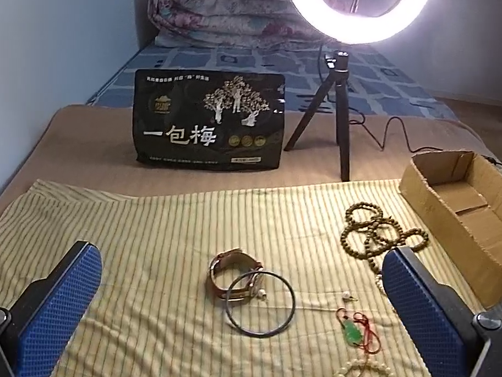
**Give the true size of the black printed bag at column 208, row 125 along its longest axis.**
Measured end to end, the black printed bag at column 208, row 125 is approximately 9.3 inches.

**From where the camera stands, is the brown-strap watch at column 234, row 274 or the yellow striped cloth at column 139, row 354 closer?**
Comparing the brown-strap watch at column 234, row 274 with the yellow striped cloth at column 139, row 354, the nearer to the camera is the yellow striped cloth.

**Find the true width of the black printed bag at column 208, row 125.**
The black printed bag at column 208, row 125 measures 6.0 inches across.

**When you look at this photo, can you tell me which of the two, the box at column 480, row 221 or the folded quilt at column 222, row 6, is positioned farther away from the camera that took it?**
Of the box at column 480, row 221 and the folded quilt at column 222, row 6, the one with the larger depth is the folded quilt.

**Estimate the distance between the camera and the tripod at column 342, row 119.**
The camera sees the tripod at column 342, row 119 at a depth of 20.6 inches.

